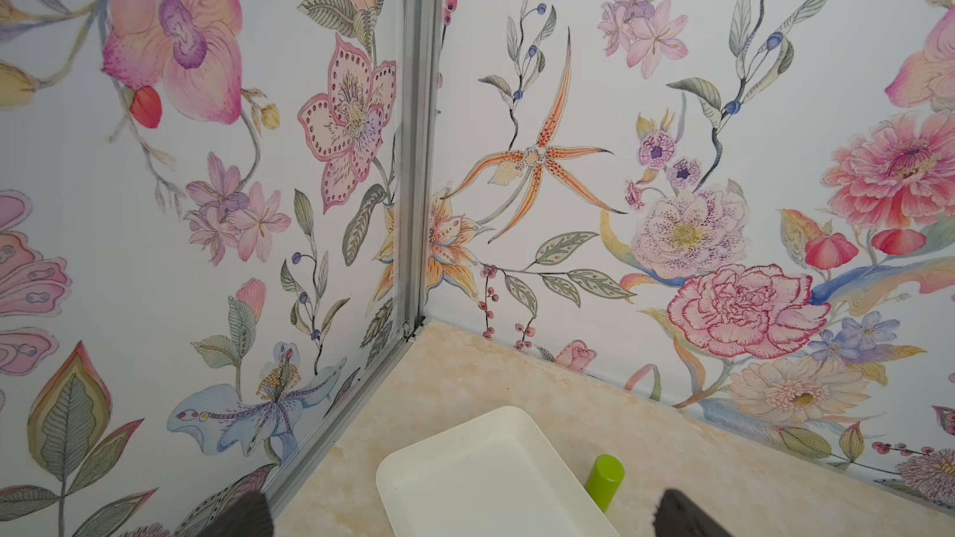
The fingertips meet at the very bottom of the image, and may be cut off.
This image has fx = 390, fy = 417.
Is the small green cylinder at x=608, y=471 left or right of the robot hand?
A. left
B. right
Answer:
B
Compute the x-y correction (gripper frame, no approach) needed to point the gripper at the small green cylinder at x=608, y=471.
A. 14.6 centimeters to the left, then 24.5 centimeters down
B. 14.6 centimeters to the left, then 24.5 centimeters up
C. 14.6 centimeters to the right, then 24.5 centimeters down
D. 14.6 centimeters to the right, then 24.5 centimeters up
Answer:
C
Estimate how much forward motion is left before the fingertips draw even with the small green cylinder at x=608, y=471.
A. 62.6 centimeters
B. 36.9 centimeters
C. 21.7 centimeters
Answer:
C
